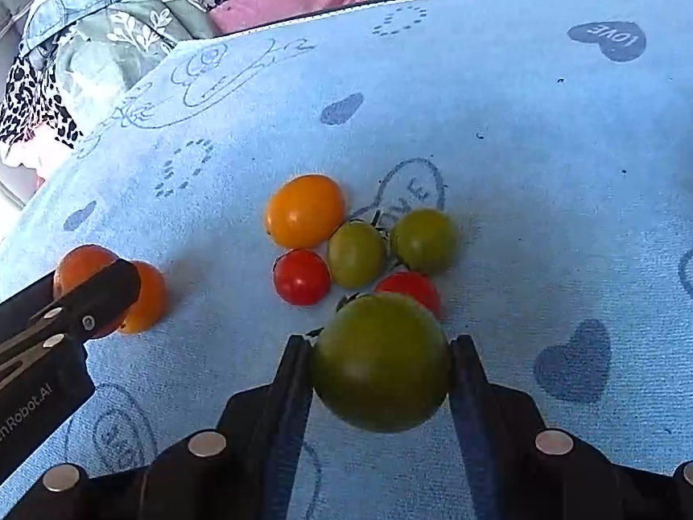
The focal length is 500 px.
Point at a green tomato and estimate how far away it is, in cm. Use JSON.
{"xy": [380, 373], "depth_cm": 10.8}
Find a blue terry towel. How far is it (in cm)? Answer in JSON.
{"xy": [543, 151], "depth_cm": 26.7}
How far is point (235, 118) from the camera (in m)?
0.393
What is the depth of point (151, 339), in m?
0.249
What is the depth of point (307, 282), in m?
0.230
